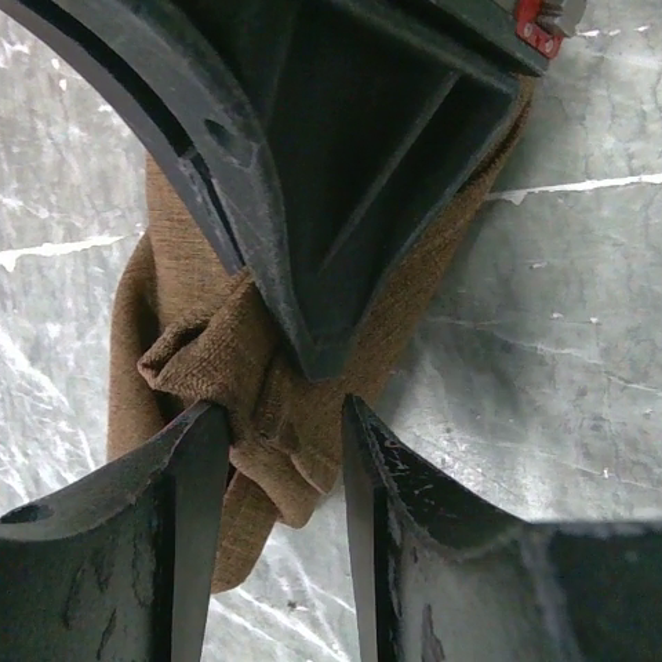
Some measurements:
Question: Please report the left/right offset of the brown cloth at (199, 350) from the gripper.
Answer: 1.8 cm left

